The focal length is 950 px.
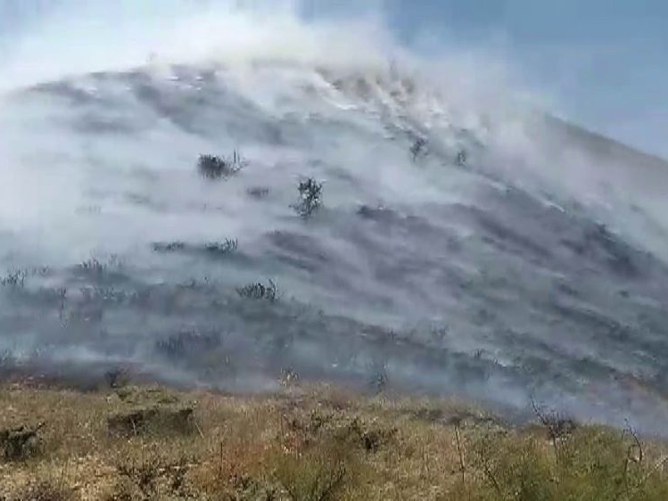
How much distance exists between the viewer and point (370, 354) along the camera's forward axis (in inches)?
1644

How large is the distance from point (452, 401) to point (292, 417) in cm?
1504

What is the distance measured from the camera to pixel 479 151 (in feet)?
258

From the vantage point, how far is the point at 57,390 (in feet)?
95.4

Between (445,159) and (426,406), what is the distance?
5150 centimetres

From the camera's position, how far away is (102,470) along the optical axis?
956 centimetres

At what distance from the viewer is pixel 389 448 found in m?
11.6

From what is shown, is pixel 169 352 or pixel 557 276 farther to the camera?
pixel 557 276

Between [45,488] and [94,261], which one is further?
[94,261]

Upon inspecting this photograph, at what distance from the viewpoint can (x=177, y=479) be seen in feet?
28.8

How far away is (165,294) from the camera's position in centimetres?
4889

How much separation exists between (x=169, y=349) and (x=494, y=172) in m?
39.9

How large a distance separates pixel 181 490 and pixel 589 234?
194 feet

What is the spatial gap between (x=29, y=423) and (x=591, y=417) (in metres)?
19.0

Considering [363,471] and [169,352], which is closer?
[363,471]

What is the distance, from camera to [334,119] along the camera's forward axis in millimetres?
79972

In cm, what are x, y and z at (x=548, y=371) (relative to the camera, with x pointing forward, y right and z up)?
(4047, 907, -510)

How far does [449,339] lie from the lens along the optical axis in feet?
148

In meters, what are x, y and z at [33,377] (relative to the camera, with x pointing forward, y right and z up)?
(34.16, -10.88, -4.60)

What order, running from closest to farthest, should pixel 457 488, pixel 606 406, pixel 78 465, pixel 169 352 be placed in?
pixel 457 488, pixel 78 465, pixel 606 406, pixel 169 352

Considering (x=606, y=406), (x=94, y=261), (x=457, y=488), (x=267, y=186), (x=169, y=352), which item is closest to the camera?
(x=457, y=488)

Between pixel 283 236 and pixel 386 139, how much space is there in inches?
855

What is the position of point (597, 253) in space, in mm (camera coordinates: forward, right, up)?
(61682, 16888, -199)
